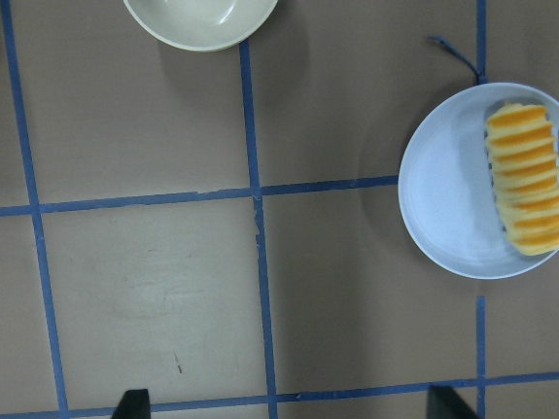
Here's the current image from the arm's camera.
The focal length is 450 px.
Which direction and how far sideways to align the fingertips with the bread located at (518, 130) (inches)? Right by 9.8 inches.
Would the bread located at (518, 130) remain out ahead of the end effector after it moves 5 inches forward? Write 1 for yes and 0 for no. 1
